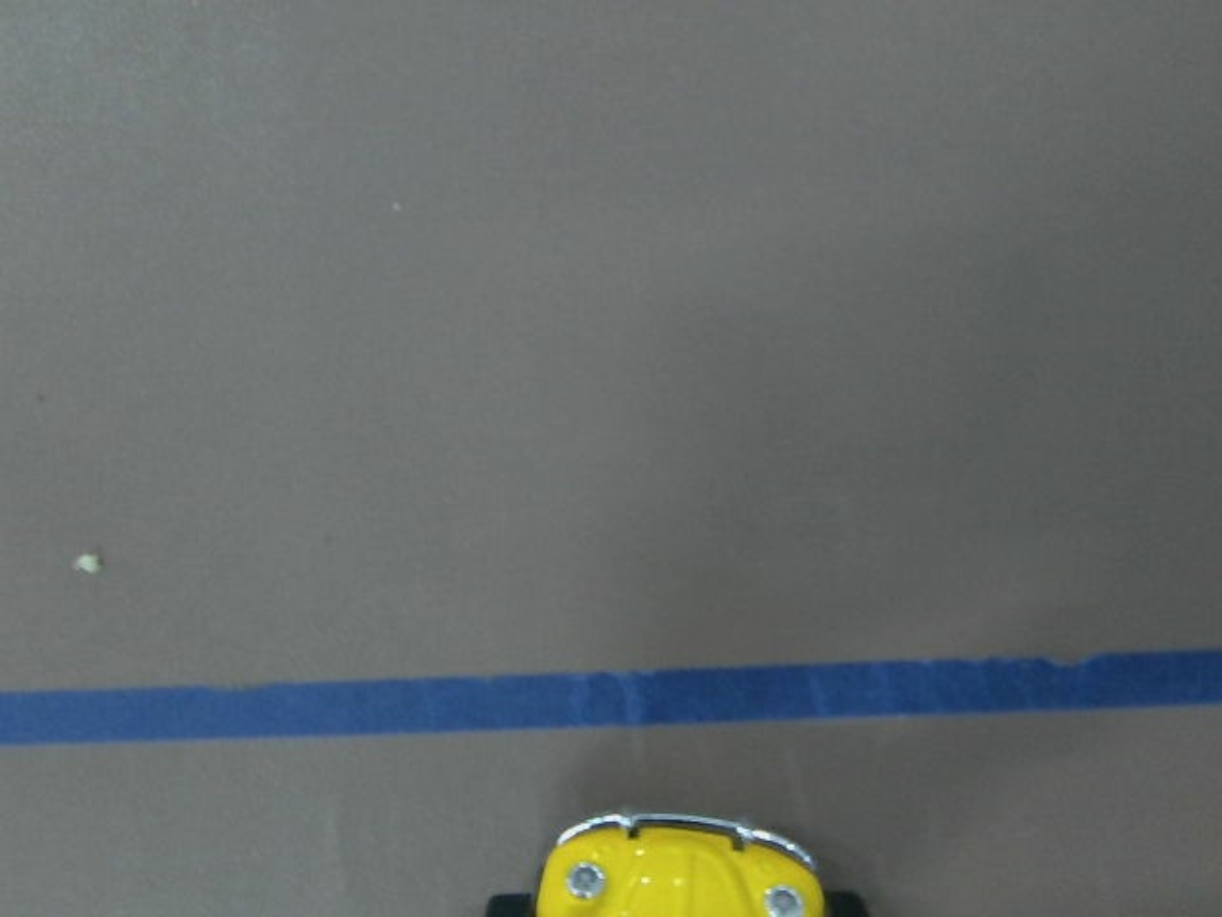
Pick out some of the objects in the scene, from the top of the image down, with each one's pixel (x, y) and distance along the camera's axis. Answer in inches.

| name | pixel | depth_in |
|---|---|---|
| blue tape strip | [1144, 679] | 6.4 |
| yellow toy car | [611, 864] | 5.7 |

